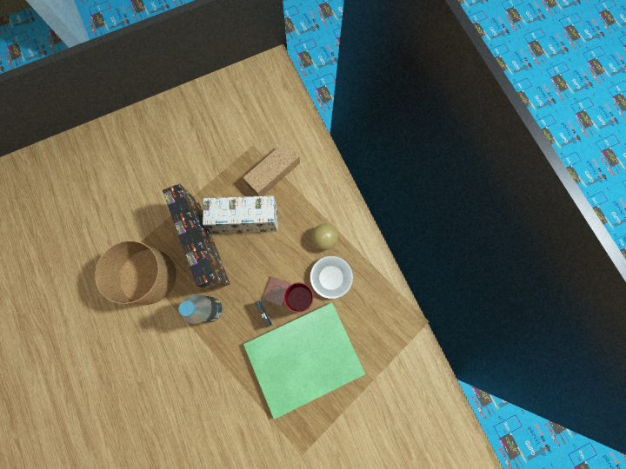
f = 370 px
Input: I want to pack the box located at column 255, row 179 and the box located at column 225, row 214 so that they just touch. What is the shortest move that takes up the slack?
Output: 2.6 centimeters.
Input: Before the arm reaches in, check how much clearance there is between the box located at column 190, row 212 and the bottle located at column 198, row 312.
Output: 1.6 centimeters.
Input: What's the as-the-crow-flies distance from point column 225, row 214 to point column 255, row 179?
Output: 13.2 centimeters.
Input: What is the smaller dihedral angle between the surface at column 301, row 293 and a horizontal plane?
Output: 1 deg.
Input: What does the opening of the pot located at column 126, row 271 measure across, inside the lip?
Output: 13.8 centimeters.
